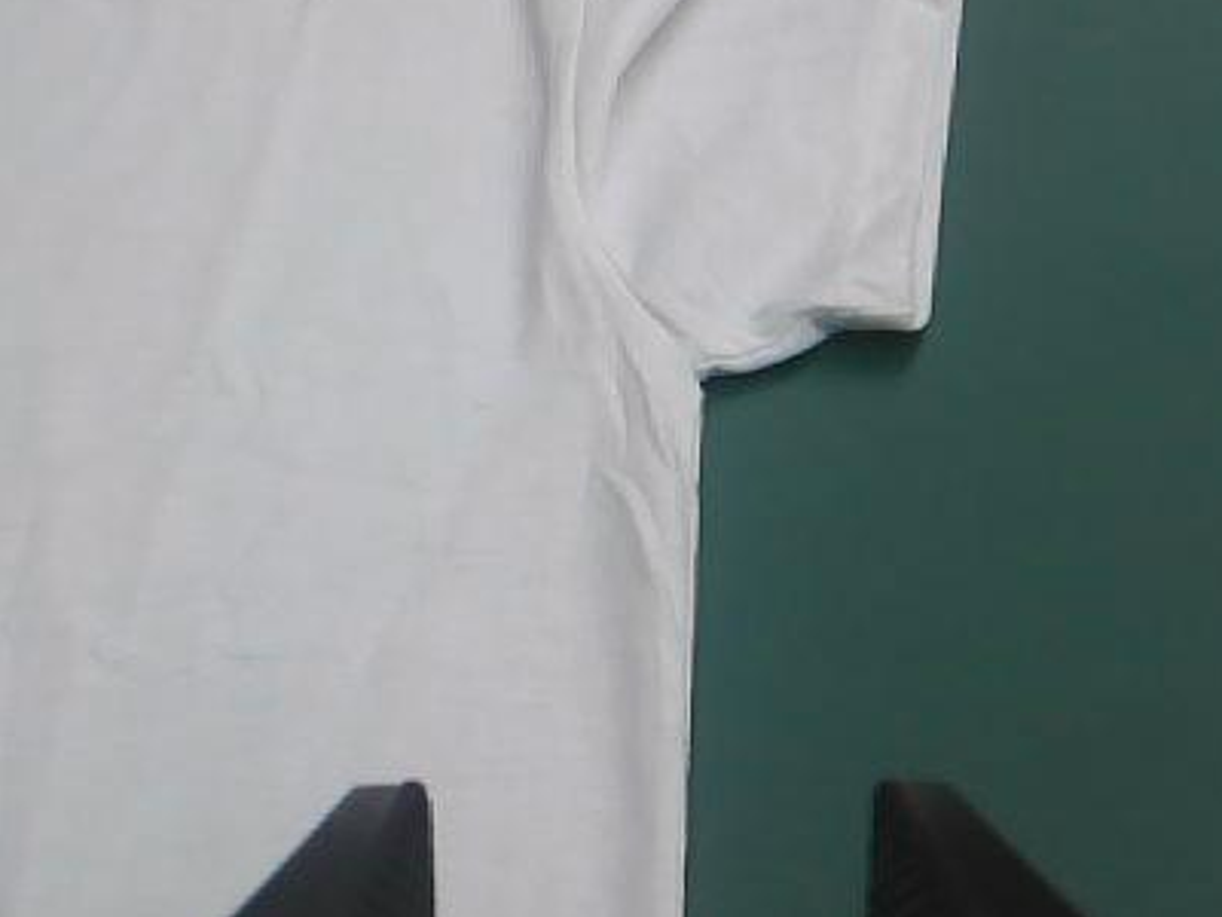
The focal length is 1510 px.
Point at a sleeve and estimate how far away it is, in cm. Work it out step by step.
Position in the image: (765, 44)
Edge pixels: (575, 90), (949, 128)
Apparent size = √((949 − 575)² + (128 − 90)²) = 376 px
Real size ≈ 11.0 cm
Depth = focal length × real size / apparent size = 1510 × 11.0 / 376 = 44.2 cm
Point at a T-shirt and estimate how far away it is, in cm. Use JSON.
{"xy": [215, 252], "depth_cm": 40.5}
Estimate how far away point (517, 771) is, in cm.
32.6
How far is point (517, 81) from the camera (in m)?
0.45
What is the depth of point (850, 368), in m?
0.40
